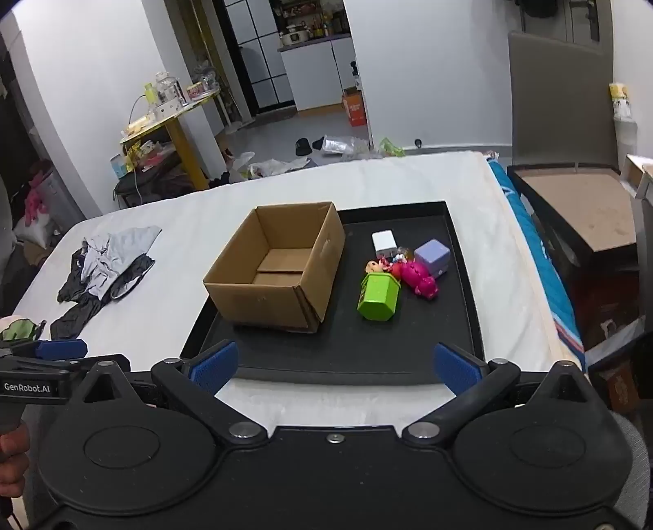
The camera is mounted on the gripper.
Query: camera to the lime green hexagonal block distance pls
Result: Approximately 40.2 cm.
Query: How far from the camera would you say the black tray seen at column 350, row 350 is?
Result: I'd estimate 39.8 cm.
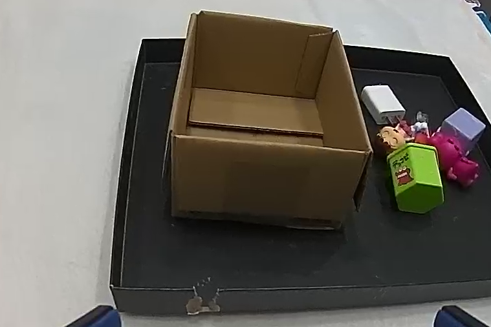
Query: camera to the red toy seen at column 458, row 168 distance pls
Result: Approximately 49.0 cm.
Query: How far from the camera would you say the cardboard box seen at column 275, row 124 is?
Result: I'd estimate 50.1 cm.
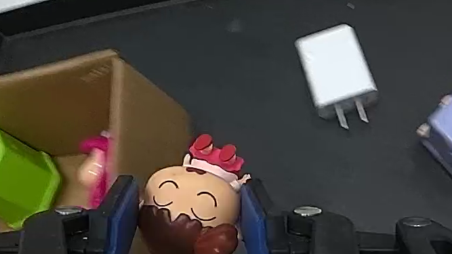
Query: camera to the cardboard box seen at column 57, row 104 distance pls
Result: Approximately 28.2 cm.
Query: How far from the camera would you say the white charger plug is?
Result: I'd estimate 29.1 cm.
